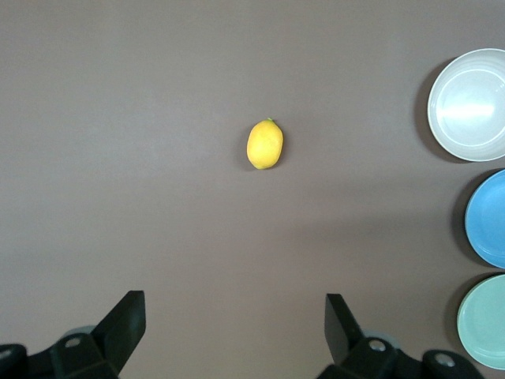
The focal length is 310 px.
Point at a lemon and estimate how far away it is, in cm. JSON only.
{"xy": [266, 144], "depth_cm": 52.7}
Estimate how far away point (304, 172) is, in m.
0.59
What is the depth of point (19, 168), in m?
0.60
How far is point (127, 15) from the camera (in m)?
0.56
